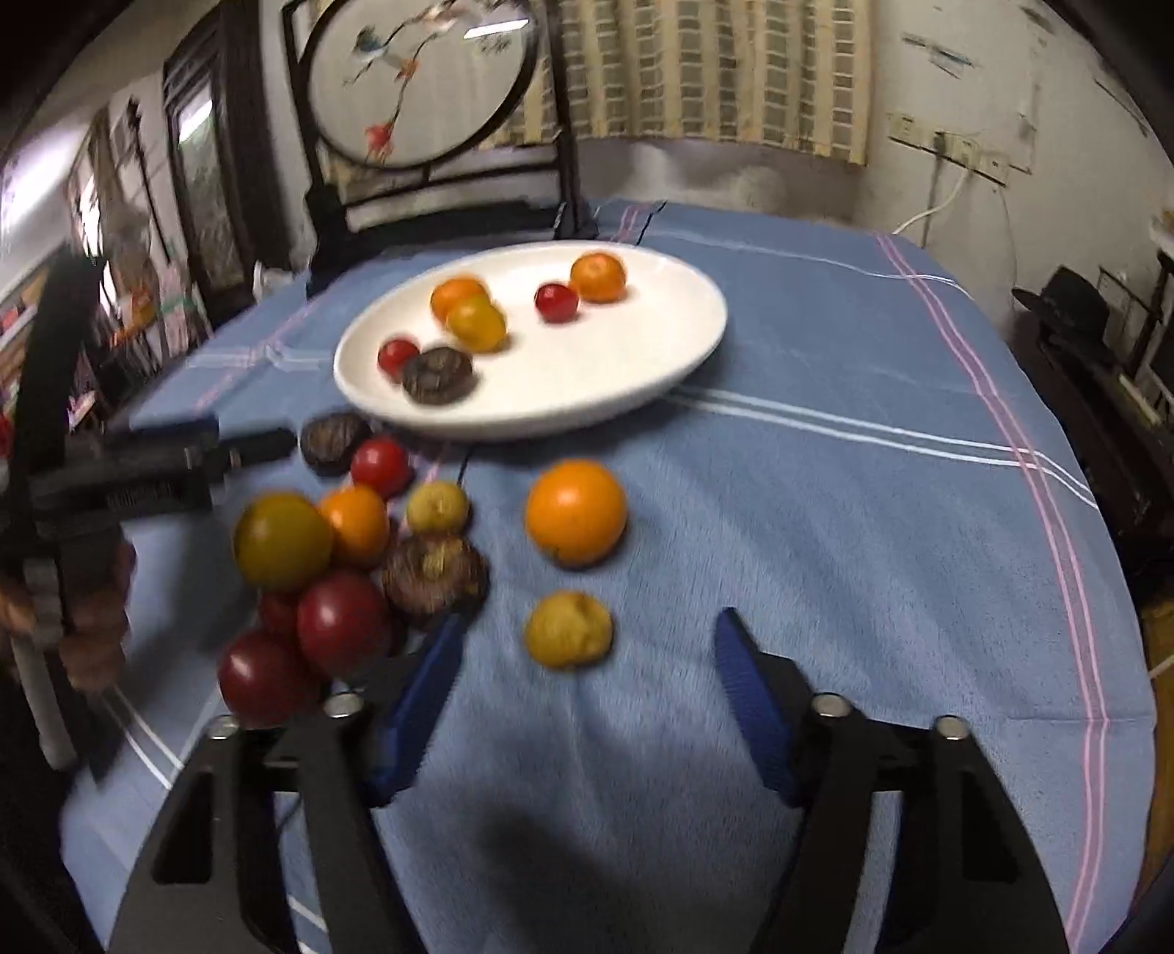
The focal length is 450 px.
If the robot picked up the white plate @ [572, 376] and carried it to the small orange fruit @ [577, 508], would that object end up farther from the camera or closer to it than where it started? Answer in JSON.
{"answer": "closer"}
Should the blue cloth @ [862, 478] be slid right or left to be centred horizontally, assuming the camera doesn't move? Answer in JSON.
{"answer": "left"}
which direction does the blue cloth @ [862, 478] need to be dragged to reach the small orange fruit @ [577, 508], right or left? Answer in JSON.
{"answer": "left"}
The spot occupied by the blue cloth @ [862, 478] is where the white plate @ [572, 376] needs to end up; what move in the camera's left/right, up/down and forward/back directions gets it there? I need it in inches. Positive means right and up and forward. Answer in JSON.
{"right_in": 5.7, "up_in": -2.5, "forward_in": -2.6}
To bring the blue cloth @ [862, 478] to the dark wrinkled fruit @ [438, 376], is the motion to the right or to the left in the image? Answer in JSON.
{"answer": "left"}
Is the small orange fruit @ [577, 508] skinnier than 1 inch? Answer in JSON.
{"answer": false}
